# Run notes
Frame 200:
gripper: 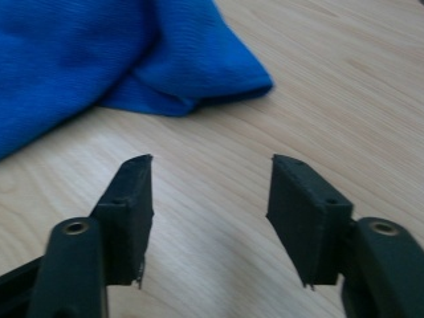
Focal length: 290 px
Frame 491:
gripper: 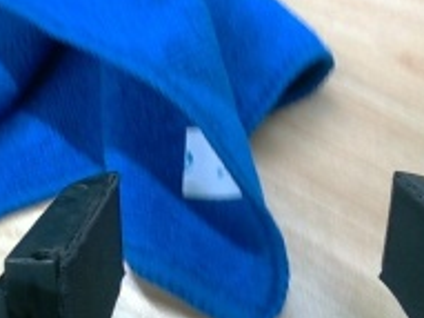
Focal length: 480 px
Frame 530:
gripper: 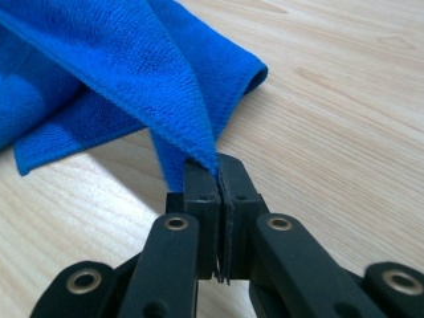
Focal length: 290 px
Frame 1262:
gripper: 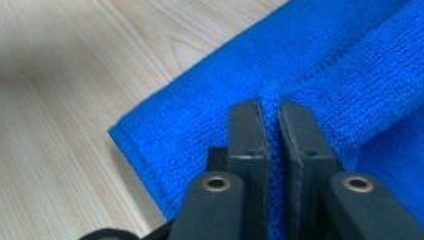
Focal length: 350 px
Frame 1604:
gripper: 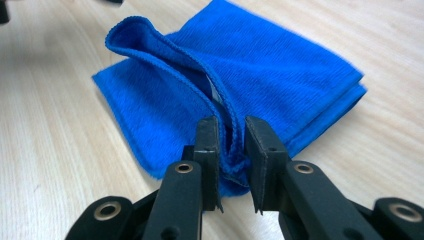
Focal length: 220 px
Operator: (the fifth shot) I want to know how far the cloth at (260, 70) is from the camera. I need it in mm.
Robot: 161 mm
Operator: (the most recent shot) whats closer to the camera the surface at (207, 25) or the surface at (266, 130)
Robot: The surface at (266, 130)
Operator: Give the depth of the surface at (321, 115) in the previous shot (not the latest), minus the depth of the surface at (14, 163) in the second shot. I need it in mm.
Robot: -45 mm
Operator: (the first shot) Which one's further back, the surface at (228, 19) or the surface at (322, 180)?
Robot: The surface at (228, 19)
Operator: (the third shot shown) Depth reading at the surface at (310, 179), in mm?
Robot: 140 mm
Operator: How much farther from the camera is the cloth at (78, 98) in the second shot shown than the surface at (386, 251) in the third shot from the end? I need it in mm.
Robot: 46 mm
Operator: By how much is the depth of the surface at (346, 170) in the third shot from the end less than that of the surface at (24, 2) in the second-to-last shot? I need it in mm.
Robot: 98 mm
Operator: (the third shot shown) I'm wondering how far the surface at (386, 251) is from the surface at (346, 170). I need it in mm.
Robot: 38 mm
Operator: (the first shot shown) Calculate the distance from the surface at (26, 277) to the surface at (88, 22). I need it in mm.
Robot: 136 mm
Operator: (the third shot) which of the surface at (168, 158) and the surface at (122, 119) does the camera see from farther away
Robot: The surface at (122, 119)
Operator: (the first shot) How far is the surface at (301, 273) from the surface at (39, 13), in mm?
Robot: 173 mm
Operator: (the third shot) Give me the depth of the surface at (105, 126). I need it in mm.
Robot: 156 mm
